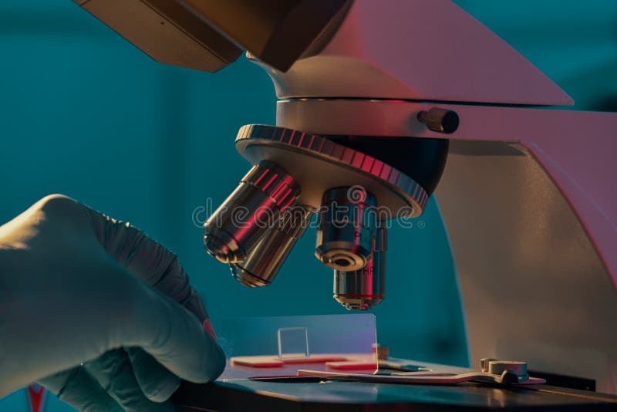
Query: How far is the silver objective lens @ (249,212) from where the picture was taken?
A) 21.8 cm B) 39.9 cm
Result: B) 39.9 cm
